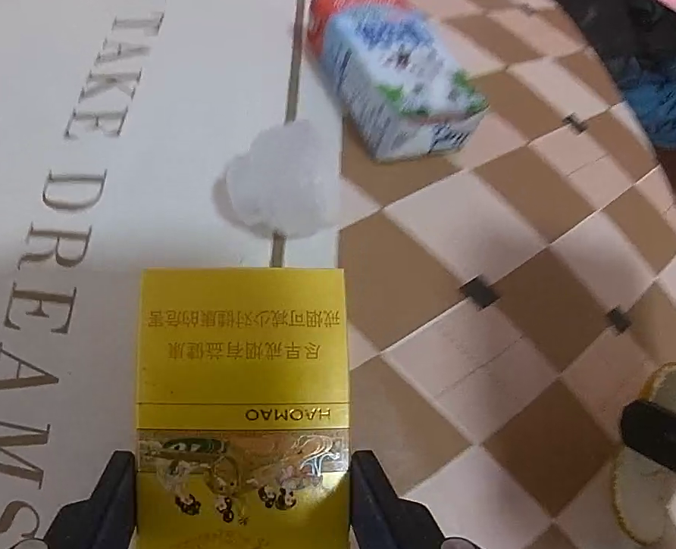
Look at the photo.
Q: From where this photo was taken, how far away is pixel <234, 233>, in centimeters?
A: 17.1 cm
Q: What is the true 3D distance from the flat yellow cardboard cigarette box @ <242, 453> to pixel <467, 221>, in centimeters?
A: 13.9 cm
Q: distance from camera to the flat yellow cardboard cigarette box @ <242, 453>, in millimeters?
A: 100 mm
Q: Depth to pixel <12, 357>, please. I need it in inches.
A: 5.4 in
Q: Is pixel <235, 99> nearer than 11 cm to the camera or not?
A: No
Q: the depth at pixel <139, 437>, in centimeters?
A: 9.7 cm
